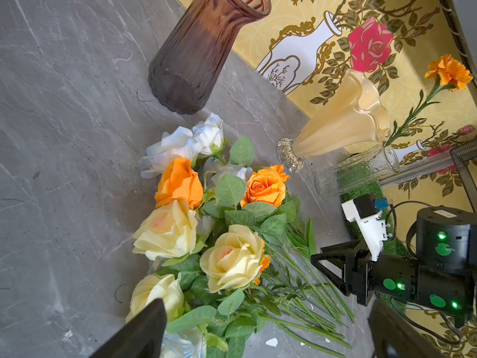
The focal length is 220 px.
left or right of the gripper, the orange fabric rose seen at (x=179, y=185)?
Left, that's it.
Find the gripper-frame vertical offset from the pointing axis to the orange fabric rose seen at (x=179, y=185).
It's 3.1 cm down in the gripper's frame.
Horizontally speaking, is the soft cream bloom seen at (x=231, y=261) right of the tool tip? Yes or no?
no
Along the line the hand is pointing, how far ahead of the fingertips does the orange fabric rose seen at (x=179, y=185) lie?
About 18.3 cm.
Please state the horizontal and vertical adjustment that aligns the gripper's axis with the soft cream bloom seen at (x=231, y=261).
It's 3.9 cm left and 10.1 cm down.
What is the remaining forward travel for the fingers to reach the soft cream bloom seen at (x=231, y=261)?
13.3 cm or so.
